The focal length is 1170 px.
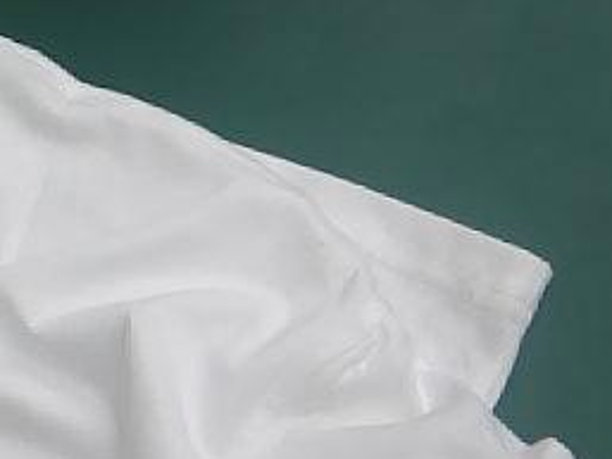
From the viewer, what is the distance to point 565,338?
1.250 feet

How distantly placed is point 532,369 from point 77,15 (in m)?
0.209

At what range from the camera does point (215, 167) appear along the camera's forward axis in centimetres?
40.0

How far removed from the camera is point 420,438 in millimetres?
359

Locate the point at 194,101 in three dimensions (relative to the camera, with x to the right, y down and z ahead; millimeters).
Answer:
(-40, -46, 421)

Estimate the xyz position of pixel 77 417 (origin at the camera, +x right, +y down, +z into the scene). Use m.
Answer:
(-0.071, 0.058, 0.357)

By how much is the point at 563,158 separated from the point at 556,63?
0.038 meters

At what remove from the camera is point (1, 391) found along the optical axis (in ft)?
1.169

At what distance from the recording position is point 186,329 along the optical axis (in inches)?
14.49

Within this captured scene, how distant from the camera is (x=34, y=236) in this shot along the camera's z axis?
0.388 m

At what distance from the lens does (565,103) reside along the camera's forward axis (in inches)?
16.55

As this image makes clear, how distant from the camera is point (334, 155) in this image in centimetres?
41.1

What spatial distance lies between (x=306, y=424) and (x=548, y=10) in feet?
0.584

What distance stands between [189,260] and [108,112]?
71mm

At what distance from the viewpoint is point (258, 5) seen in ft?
1.444

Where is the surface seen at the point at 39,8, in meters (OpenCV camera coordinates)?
(-0.100, -0.083, 0.440)

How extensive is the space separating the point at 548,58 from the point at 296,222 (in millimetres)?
114

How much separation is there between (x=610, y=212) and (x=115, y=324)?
0.547 ft
